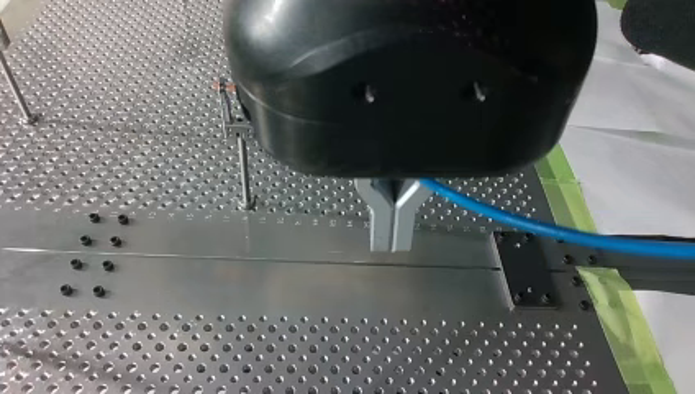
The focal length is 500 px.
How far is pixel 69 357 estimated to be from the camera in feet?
1.453

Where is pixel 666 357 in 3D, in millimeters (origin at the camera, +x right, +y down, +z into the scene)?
(322, 152, 511)

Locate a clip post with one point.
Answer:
(240,140)

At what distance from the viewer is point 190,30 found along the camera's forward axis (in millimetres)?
800

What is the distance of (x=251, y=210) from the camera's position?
1.885 ft

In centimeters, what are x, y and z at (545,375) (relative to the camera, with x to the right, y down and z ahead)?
(18.6, 16.1, 48.2)

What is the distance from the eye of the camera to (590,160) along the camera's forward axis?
2.293 feet

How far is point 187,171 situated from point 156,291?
0.166m

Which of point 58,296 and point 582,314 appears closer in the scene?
point 58,296

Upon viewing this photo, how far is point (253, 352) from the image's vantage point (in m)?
0.464

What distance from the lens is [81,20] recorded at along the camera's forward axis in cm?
78.3

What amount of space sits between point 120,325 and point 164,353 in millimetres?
55

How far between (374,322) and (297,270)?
99 mm

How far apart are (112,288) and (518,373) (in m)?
0.404

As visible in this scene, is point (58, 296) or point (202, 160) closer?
point (58, 296)

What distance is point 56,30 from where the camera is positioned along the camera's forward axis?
0.758m

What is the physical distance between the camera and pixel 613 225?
621 millimetres

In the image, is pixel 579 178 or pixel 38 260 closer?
pixel 38 260

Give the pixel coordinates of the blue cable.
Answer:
[561, 233]
